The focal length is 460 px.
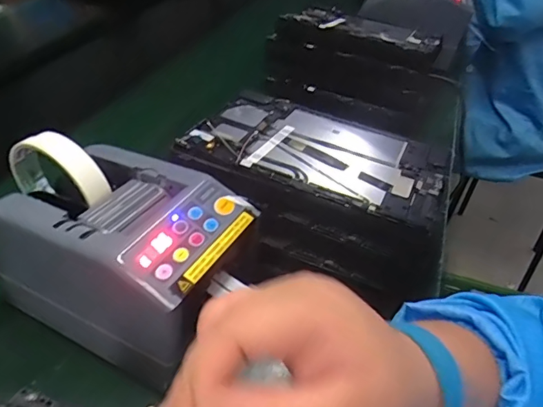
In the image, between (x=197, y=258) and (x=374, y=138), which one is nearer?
(x=197, y=258)

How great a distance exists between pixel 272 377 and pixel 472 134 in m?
1.13

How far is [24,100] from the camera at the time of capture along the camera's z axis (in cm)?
150.5

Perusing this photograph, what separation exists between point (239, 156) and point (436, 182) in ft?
0.60

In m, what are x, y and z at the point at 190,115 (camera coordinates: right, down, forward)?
(-0.184, -0.199, 1.056)

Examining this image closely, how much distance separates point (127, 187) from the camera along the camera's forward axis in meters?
0.36

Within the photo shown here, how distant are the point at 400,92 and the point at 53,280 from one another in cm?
54.6

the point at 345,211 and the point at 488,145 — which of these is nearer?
the point at 345,211

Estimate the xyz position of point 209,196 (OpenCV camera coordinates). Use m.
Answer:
(-0.045, -0.005, 0.339)

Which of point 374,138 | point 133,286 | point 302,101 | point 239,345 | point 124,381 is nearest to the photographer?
point 239,345

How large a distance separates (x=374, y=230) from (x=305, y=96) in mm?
410

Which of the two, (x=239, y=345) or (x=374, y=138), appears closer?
(x=239, y=345)

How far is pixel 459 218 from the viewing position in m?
1.78

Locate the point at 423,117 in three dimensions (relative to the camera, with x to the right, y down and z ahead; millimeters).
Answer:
(238, -135, 715)

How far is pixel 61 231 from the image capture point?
1.000 feet

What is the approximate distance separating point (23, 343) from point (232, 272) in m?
0.19

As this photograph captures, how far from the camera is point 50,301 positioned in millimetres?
364

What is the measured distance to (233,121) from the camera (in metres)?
0.48

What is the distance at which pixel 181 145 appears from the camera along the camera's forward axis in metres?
0.43

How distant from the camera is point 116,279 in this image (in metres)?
0.29

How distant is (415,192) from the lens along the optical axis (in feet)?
1.33

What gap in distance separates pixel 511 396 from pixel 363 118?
530 millimetres

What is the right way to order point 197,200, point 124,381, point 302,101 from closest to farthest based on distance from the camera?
point 197,200
point 124,381
point 302,101
